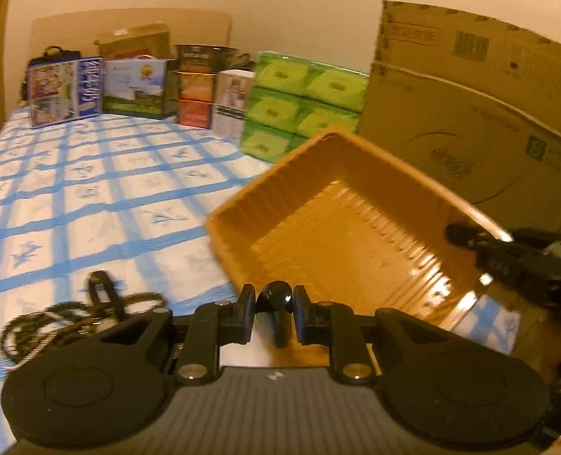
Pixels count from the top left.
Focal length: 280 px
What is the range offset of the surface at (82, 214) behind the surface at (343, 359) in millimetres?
284
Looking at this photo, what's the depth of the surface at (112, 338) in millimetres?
70
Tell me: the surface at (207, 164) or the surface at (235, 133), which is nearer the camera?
surface at (207, 164)
